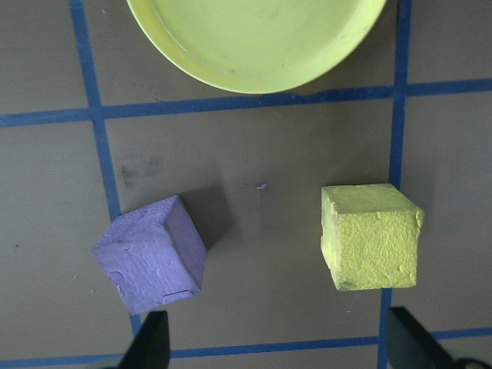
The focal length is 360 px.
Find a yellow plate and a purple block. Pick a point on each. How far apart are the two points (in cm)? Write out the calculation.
Yellow plate: pixel (248, 46), depth ≈ 26.1 cm
Purple block: pixel (151, 253), depth ≈ 25.0 cm
Gap in the image plane ≈ 16.5 cm
Depth gap = 26.1 - 25.0 = 1.1 cm
Distance = √(gap in the image plane² + depth gap²) = √(16.5² + 1.1²) = 16.5 cm
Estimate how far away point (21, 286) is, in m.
0.324
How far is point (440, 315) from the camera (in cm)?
33.9
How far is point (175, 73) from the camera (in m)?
0.269
